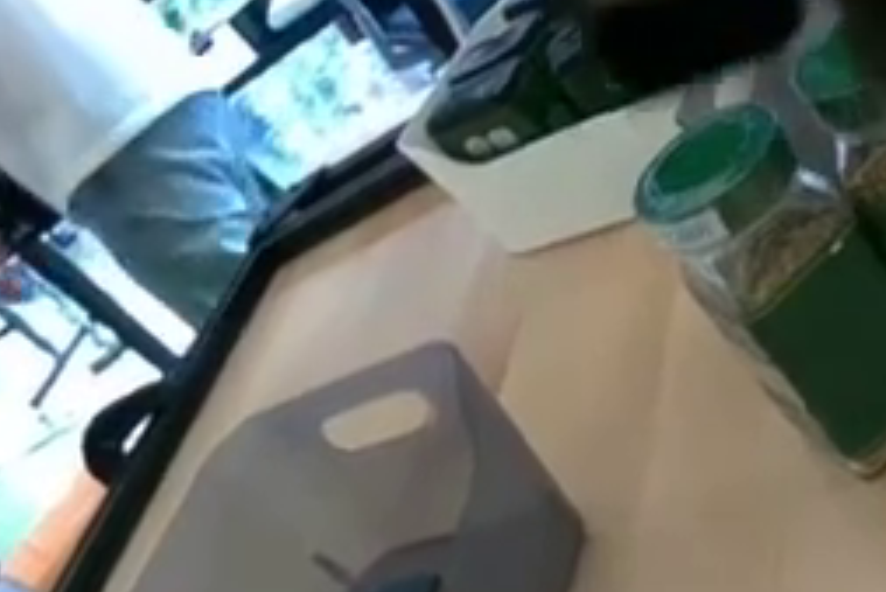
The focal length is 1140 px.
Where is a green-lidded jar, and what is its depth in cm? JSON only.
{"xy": [786, 274], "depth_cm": 29.5}
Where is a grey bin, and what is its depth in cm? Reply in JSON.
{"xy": [376, 485], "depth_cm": 43.8}
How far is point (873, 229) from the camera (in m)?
0.307
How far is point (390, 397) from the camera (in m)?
0.403
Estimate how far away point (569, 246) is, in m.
0.558
